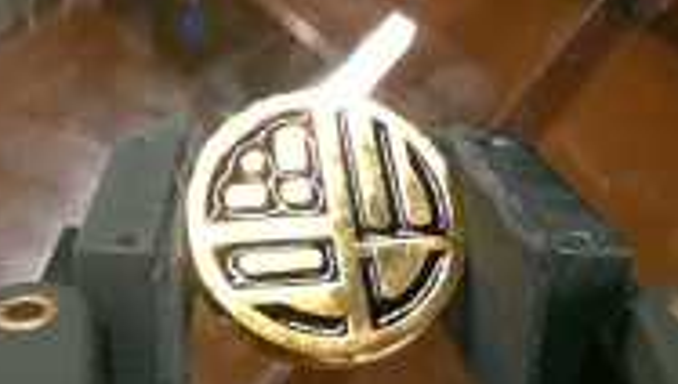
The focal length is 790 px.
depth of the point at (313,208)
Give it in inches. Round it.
Approx. 4 inches
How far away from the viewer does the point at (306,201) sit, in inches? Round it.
Approx. 4 inches
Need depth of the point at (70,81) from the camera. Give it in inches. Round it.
Approx. 8 inches
